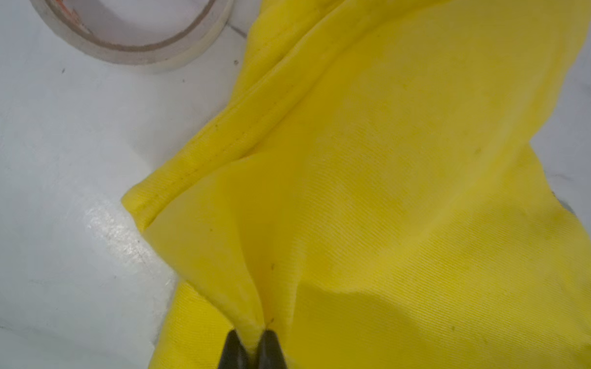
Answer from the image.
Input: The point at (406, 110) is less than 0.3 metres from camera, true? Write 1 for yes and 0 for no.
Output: 1
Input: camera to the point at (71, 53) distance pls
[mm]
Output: approx. 135 millimetres
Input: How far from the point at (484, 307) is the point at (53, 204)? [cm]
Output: approx. 23.6 centimetres
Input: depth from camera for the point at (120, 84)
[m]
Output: approx. 0.143 metres
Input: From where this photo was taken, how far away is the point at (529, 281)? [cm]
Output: approx. 21.3 centimetres
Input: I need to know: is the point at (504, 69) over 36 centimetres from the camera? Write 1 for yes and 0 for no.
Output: 0
